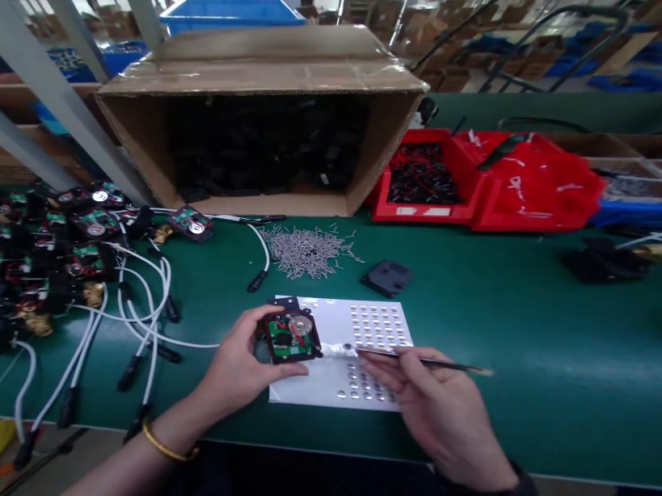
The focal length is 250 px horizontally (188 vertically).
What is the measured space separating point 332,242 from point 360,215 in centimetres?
10.7

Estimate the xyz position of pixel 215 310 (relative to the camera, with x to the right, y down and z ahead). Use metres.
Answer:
(-0.170, 0.125, 0.349)

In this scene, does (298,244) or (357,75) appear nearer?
(357,75)

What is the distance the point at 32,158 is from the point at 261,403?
58.8cm

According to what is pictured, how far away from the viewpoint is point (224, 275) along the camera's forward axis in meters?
0.382

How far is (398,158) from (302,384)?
1.697ft

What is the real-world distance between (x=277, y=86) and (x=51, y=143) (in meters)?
0.413

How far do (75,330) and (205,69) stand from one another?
0.527m

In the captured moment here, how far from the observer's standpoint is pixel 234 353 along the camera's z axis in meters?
0.241

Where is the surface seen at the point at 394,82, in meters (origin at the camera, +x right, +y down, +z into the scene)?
(0.066, -0.237, 0.287)

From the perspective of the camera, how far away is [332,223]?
1.633 ft

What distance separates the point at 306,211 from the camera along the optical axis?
50.1 cm

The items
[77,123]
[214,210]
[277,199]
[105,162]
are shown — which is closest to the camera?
[77,123]

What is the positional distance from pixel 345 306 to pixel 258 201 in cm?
31.1

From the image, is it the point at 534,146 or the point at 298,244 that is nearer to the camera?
the point at 298,244

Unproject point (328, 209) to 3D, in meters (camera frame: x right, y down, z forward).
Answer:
(-0.007, -0.103, 0.517)

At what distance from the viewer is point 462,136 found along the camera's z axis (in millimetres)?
562

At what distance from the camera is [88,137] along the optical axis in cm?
26.1

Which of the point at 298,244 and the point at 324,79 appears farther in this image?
the point at 298,244

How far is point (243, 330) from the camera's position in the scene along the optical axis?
251mm

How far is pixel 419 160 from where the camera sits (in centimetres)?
53.2

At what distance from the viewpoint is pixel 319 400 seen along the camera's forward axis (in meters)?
0.312

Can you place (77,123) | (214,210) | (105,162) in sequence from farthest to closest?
(214,210) → (105,162) → (77,123)
